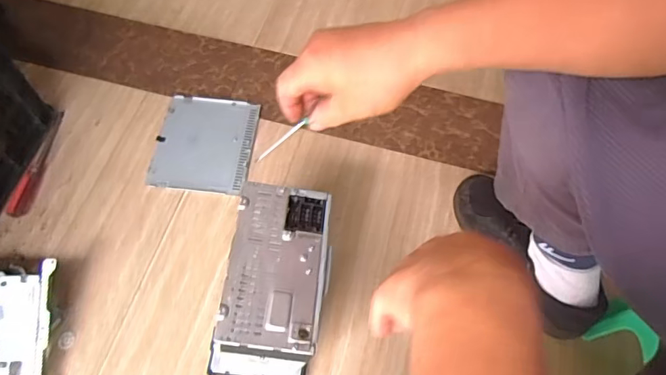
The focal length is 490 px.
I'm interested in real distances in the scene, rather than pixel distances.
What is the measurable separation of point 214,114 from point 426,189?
383 mm

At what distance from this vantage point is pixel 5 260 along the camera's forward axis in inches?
28.64

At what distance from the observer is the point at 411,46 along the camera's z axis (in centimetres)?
34.7

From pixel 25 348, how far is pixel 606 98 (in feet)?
2.367

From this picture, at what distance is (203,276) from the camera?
2.362ft

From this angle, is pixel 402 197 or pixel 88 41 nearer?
pixel 402 197

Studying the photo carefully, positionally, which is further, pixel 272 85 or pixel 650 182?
pixel 272 85

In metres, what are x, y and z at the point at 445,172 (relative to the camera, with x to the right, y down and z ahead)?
(0.185, -0.024, 0.799)

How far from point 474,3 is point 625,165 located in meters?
0.173

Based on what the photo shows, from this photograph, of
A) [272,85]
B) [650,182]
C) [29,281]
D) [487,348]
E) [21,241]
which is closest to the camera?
[487,348]

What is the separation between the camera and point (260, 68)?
2.955 feet

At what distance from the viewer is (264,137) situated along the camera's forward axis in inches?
32.69

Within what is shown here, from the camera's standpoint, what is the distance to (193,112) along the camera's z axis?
0.850m

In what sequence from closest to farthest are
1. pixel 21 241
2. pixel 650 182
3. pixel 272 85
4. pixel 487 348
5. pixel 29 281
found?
pixel 487 348
pixel 650 182
pixel 29 281
pixel 21 241
pixel 272 85

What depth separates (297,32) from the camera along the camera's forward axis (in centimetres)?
93.4

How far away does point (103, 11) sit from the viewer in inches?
38.58

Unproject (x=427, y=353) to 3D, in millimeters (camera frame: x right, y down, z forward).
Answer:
(41, 72, 211)

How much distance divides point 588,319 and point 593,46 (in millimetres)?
414

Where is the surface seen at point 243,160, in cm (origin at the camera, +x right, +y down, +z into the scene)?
(-14.8, -4.4, 80.5)

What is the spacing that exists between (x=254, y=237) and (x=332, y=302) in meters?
0.222

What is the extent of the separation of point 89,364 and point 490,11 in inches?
25.85

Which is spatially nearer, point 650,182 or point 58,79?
point 650,182

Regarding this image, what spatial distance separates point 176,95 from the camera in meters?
0.866
